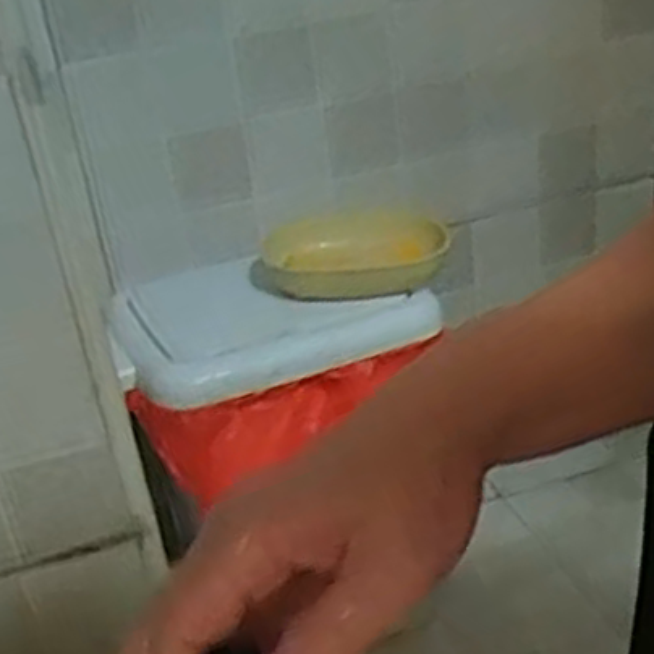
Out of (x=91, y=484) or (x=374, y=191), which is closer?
(x=91, y=484)

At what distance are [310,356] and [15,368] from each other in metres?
0.254

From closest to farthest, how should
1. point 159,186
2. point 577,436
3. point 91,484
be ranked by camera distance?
point 577,436, point 91,484, point 159,186

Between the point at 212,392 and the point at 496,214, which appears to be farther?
the point at 496,214

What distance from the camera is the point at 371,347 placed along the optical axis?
0.838 meters

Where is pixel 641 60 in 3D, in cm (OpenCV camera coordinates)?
(33.9, -28.5, 117.0)

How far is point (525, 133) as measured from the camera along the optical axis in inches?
45.70

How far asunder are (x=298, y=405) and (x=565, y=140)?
1.727 ft

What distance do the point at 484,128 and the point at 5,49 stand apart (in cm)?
63.7

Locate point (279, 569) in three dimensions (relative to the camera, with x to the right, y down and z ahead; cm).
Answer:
(-1.4, 7.0, 30.4)

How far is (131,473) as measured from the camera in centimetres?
69.8

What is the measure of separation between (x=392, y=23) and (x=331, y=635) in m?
0.892

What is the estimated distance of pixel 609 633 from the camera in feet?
3.463

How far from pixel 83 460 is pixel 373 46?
586mm

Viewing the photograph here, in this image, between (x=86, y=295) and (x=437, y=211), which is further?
(x=437, y=211)

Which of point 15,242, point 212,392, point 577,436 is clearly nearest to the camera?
point 577,436

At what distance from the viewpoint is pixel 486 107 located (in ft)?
3.675

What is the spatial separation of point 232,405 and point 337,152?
34.1 centimetres

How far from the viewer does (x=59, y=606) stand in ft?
2.317

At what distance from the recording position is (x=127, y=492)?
0.700m

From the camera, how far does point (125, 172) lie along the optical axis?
1063mm

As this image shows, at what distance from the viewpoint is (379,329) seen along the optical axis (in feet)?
2.760

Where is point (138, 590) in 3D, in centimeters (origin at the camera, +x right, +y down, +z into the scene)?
(-12.9, 17.9, 72.0)
